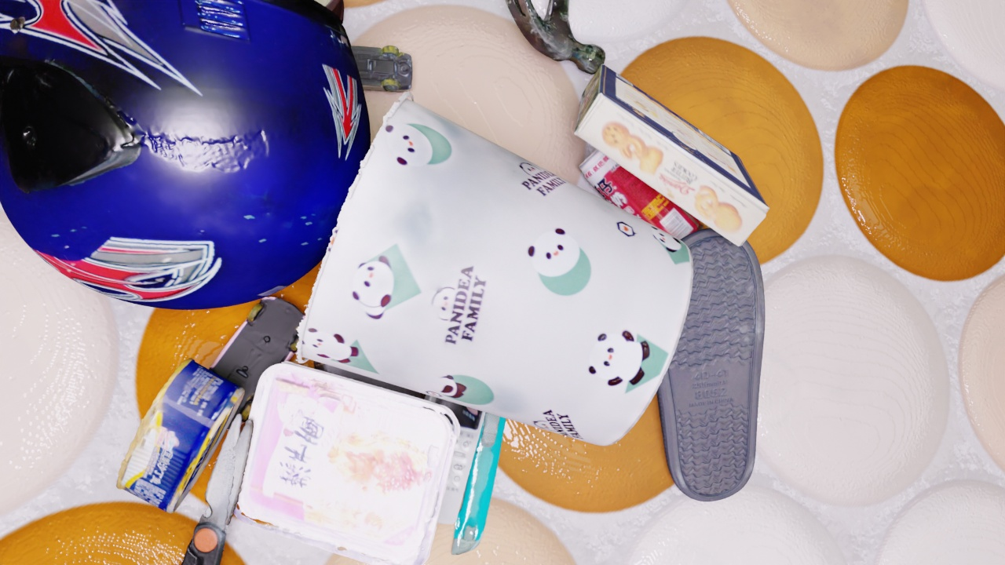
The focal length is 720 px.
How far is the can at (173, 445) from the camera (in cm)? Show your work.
Opposite edges: (214, 372), (141, 499)
Actual size across the line of sight ≈ 11.4 cm
Apparent size = √((214 − 141)² + (499 − 372)²) = 146 px
Depth = focal length × actual size / apparent size = 720 × 11.4 / 146 = 56.2 cm
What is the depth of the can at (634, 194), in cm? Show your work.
Opposite edges: (583, 161), (688, 235)
Actual size across the line of sight ≈ 13.1 cm
Apparent size = √((688 − 583)² + (235 − 161)²) = 128 px
Depth = focal length × actual size / apparent size = 720 × 13.1 / 128 = 73.7 cm
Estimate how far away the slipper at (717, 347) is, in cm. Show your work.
Opposite edges: (717, 234), (698, 501)
Actual size across the line of sight ≈ 26.6 cm
Apparent size = √((717 − 698)² + (501 − 234)²) = 268 px
Depth = focal length × actual size / apparent size = 720 × 26.6 / 268 = 71.5 cm
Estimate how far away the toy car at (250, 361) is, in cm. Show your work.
Opposite edges: (285, 301), (238, 412)
Actual size across the line of sight ≈ 10.5 cm
Apparent size = √((285 − 238)² + (412 − 301)²) = 121 px
Depth = focal length × actual size / apparent size = 720 × 10.5 / 121 = 62.5 cm
